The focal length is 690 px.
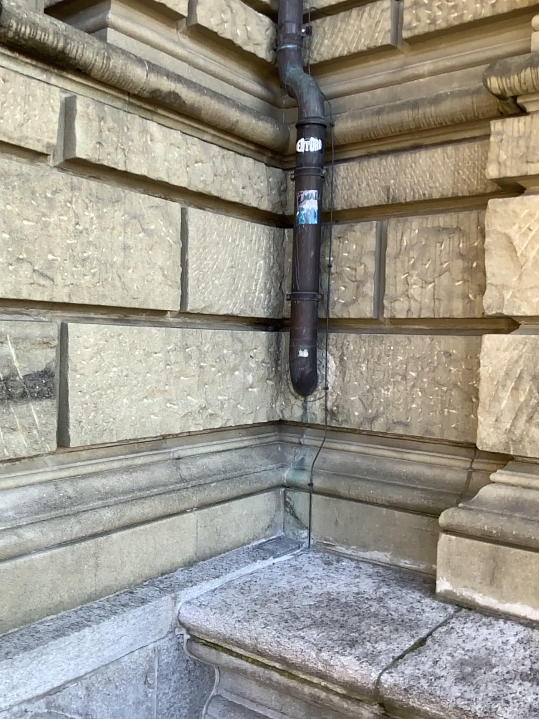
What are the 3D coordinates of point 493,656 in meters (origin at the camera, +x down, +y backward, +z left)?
(0.91, -2.15, -0.69)

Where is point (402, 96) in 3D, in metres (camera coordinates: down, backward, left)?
(-1.18, -3.09, -0.60)

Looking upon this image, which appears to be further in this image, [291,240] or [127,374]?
[291,240]

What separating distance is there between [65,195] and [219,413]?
1.19 meters

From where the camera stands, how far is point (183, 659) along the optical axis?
2585 mm

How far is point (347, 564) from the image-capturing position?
2942 mm

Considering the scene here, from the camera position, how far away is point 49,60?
2338mm

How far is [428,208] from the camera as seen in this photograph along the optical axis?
298cm

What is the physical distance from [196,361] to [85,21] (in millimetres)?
1416

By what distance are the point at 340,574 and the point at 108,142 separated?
6.25 feet

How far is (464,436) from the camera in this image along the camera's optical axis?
2896 mm

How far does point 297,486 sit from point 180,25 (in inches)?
85.0

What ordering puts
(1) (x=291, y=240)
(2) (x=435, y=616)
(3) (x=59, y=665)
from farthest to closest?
1. (1) (x=291, y=240)
2. (2) (x=435, y=616)
3. (3) (x=59, y=665)

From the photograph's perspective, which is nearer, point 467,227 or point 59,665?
point 59,665

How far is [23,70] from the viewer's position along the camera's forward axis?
2.27 m

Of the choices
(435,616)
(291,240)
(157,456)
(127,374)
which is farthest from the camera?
(291,240)

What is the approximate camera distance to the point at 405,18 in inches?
123

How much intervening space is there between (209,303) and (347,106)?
1.16 meters

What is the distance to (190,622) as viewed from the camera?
8.14 feet

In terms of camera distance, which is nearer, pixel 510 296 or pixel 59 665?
pixel 59 665

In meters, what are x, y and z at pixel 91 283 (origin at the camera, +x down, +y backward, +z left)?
(-0.27, -2.46, 0.63)

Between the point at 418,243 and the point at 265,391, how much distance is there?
3.32 feet

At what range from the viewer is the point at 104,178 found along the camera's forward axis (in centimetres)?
254
